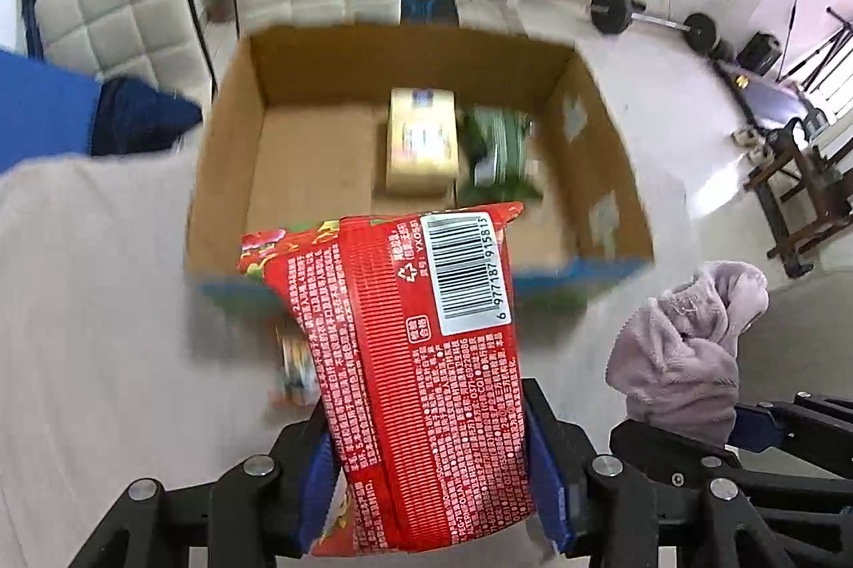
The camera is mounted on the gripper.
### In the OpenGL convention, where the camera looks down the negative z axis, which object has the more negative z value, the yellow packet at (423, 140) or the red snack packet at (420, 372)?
the yellow packet

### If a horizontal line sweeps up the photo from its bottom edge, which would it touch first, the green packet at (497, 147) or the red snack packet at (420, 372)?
the red snack packet

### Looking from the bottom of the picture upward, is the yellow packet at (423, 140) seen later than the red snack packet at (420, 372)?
yes

